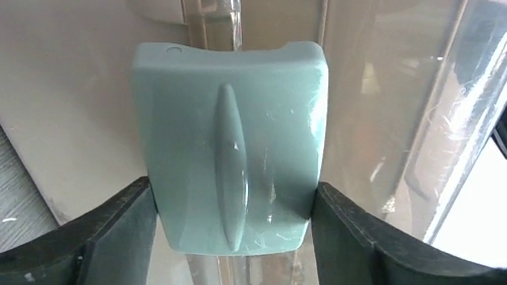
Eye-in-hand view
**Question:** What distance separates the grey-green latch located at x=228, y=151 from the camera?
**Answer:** I'd say 11.6 cm.

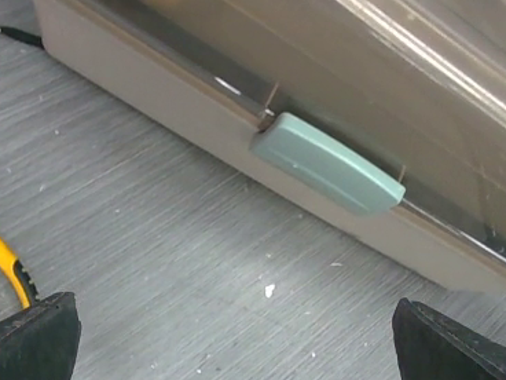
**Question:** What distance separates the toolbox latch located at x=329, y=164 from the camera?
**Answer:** I'd say 31.2 cm.

